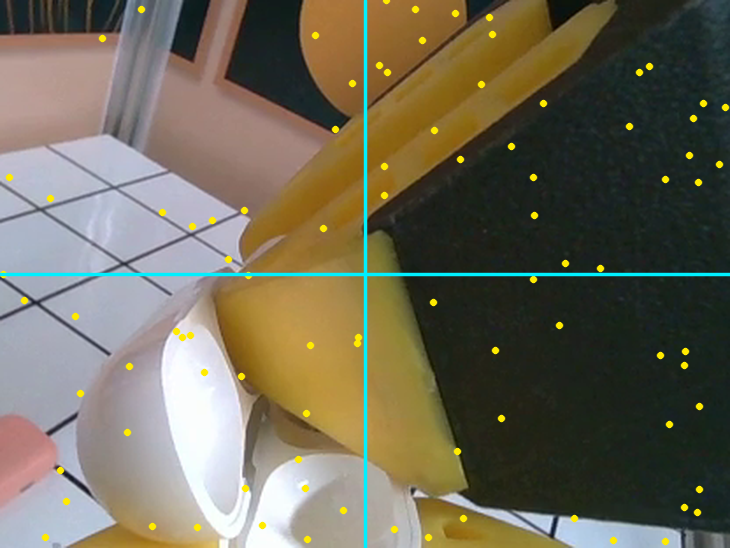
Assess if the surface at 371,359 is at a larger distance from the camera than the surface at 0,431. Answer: no
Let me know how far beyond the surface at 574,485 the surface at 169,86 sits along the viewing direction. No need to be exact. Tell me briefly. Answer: Just about 73 centimetres.
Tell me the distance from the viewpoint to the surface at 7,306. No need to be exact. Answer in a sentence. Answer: It's roughly 48 centimetres from the lens.
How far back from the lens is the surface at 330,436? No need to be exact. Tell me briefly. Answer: 9 centimetres from the camera.
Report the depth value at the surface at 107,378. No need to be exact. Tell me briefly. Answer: Depth: 7 centimetres.
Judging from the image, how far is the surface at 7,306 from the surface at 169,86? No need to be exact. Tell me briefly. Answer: Close to 41 centimetres.
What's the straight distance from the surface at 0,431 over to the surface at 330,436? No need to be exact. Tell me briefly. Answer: About 35 centimetres apart.
